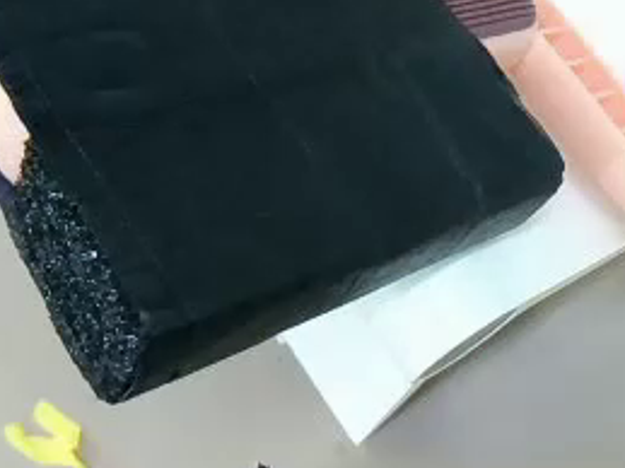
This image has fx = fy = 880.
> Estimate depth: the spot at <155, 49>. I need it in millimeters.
117 millimeters
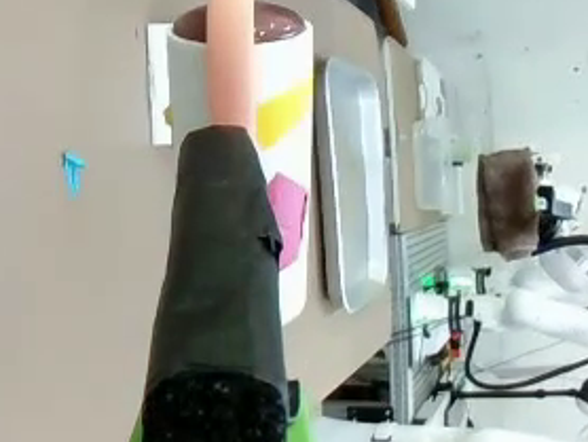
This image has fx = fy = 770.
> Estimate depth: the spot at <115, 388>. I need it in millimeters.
558 millimeters
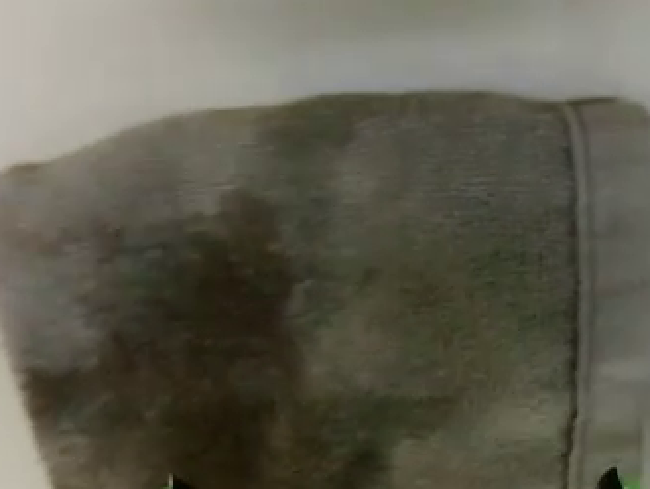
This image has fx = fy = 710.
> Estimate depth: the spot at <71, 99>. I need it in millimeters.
174 millimeters
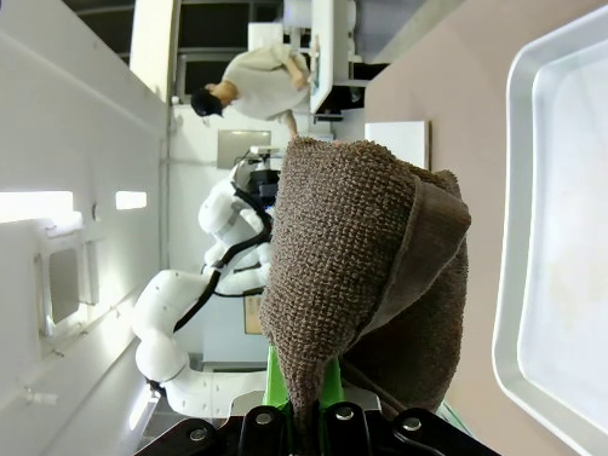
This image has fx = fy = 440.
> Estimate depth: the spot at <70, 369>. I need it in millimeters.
2794 millimeters
